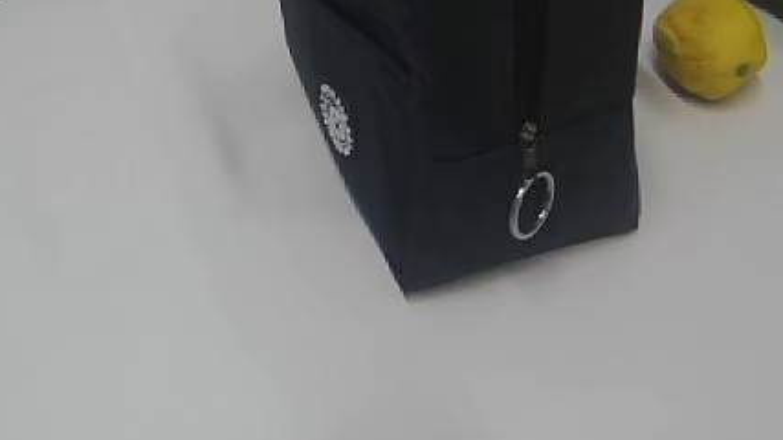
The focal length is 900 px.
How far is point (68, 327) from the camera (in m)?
0.398
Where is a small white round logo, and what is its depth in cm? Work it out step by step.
Pixel: (334, 112)
Edges: (327, 85), (345, 156)
Apparent span = sqrt((345 - 327)^2 + (156 - 85)^2) = 73 px
Actual span: about 2.9 cm
Distance = focal length * actual span / apparent span = 900 * 2.9 / 73 = 35.8 cm
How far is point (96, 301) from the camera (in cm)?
40.4
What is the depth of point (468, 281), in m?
0.361
